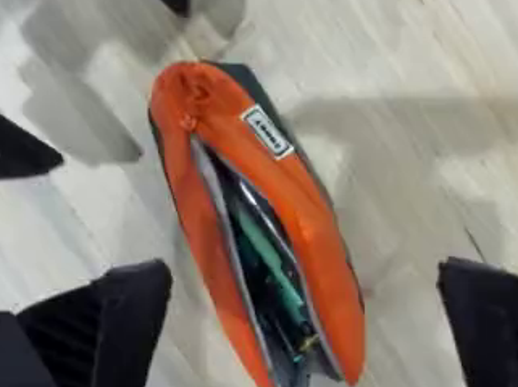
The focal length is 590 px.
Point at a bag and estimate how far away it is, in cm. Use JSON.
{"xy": [318, 268], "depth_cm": 34.0}
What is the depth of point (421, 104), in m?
0.406
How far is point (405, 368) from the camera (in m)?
0.441
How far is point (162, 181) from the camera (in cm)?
42.3
